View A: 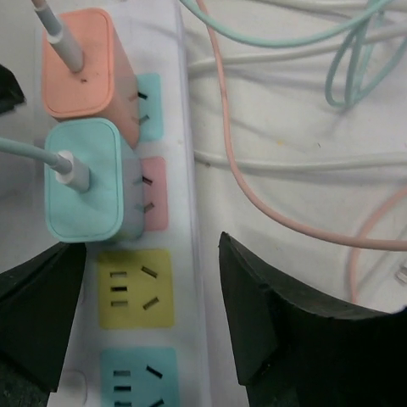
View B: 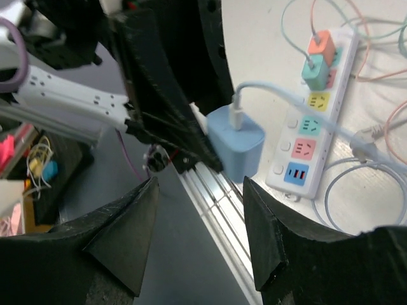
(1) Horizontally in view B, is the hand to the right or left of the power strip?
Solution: left
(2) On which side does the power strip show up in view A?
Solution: left
